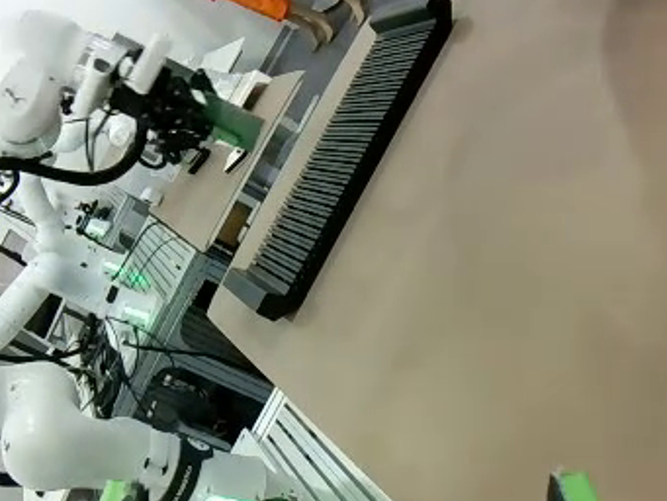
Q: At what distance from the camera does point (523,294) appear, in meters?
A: 0.543m
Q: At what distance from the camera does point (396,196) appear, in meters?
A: 0.801m
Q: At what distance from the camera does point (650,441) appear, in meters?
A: 0.381m
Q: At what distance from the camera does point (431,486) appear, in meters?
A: 0.520m
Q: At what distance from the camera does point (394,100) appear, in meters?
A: 0.881m
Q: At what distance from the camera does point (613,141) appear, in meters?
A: 0.536m
